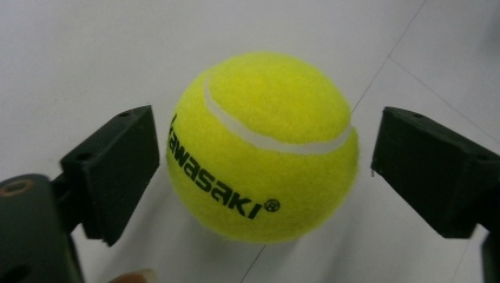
### Width of the yellow-green tennis ball @ 263,142 please.
Options: 9.5 centimetres | 5.6 centimetres
5.6 centimetres

### Give the depth of the yellow-green tennis ball @ 263,142 relative to the camera.
Options: 3.8 centimetres | 6.3 centimetres | 2.3 centimetres | 10.4 centimetres
6.3 centimetres

